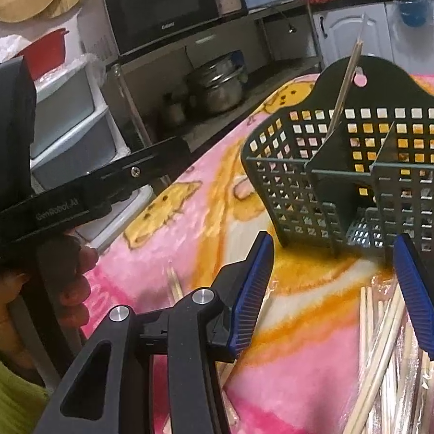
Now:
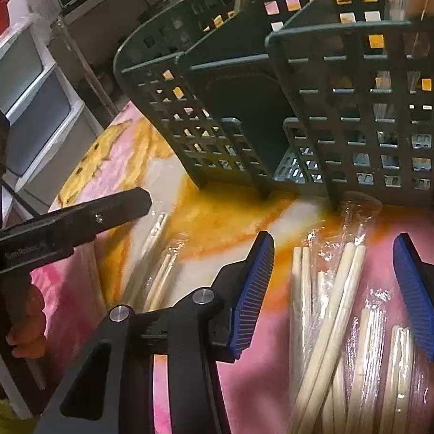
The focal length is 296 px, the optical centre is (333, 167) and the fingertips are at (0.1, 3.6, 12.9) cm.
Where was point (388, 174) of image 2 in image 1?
[424, 242]
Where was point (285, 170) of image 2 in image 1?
[355, 238]
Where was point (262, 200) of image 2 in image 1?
[335, 257]
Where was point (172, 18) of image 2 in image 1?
[275, 120]
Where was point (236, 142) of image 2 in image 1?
[328, 218]
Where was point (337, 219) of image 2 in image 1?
[390, 270]
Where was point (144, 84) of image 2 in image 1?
[263, 170]
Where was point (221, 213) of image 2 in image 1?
[302, 264]
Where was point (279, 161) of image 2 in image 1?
[350, 232]
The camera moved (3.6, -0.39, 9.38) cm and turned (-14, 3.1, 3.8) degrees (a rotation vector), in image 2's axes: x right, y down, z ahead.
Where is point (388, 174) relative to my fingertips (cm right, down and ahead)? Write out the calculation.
Same point in image 1: (424, 242)
Lens distortion: too large to triangulate
Depth by eye: about 13.8 cm
Right of the camera = (x - centre x) * depth / focal length = (388 - 333) * 13.8 / 296 = 2.6 cm
Down from the camera = (y - centre y) * depth / focal length = (174 - 167) * 13.8 / 296 = 0.3 cm
From the fingertips = (right, down, depth) - fingertips = (2.6, 0.3, 13.8) - (0.1, 3.6, 12.9) = (2.5, -3.3, 0.9) cm
Would closing now pinch that exact spot? no
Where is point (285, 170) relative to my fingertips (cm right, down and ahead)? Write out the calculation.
Same point in image 1: (355, 238)
Lens distortion: small
With the camera's turn undone = (355, 238) rotated by (14, -3.1, -3.8) degrees = (341, 163)
Disparity in x = 341 - 285 = 56 px
Pixels from centre = 341 - 333 = 8 px
Depth = (focal length * move right - pixels from centre * move ahead) / disparity = (296 * 3.6 - 8 * 9.38) / 56 = (1065.6 - 75.04) / 56 = 990.56 / 56 = 17.7 cm
Right of the camera = (x - centre x) * depth / focal length = (285 - 333) * 17.7 / 296 = -2.9 cm
Down from the camera = (y - centre y) * depth / focal length = (170 - 167) * 17.7 / 296 = 0.2 cm
From the fingertips = (right, down, depth) - fingertips = (-2.9, 0.2, 17.7) - (0.1, 3.6, 12.9) = (-3.0, -3.4, 4.8) cm
Would closing now pinch that exact spot? no
